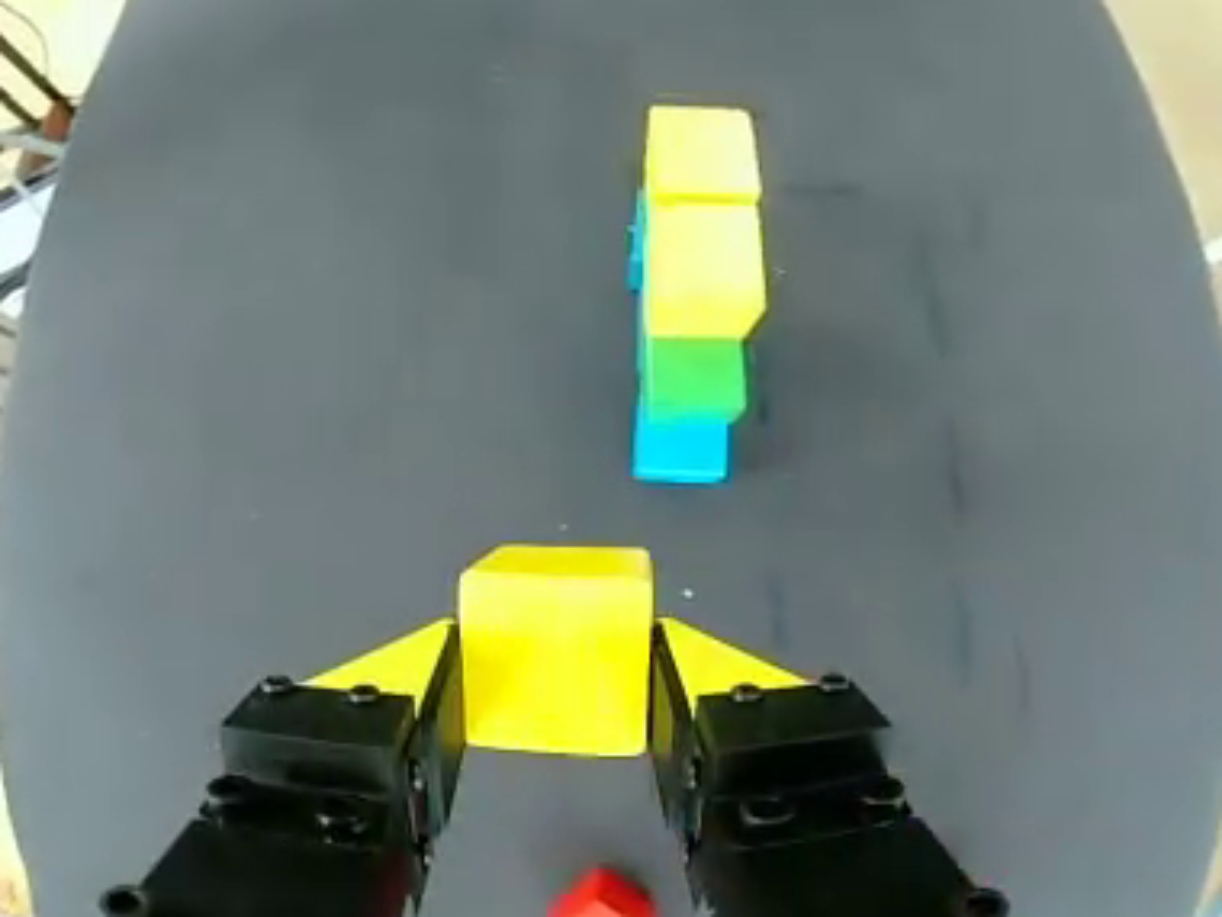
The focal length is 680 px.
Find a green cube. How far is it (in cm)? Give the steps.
Pixel: (693, 374)
Opposite edges: (641, 379), (744, 379)
Apparent span = 744 − 641 = 103 px
Actual span ≈ 3.0 cm
Depth = focal length × actual span / apparent span = 680 × 3.0 / 103 = 19.8 cm
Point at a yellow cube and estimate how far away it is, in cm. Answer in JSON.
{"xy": [699, 146], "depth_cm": 18.5}
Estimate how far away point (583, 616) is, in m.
0.095
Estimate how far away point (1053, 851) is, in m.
0.199
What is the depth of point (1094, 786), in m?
0.204
